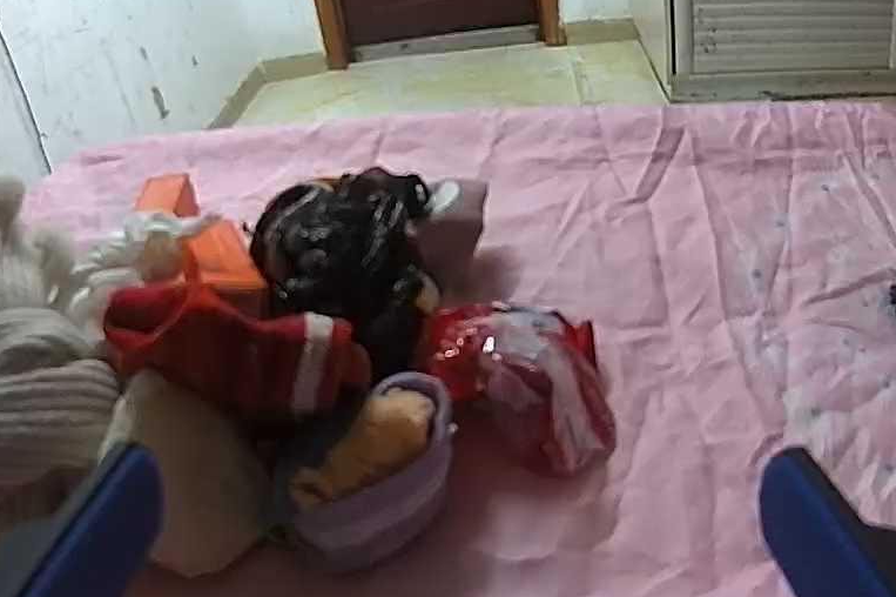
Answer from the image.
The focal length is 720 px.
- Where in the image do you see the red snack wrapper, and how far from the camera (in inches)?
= (529, 388), 8.0 inches
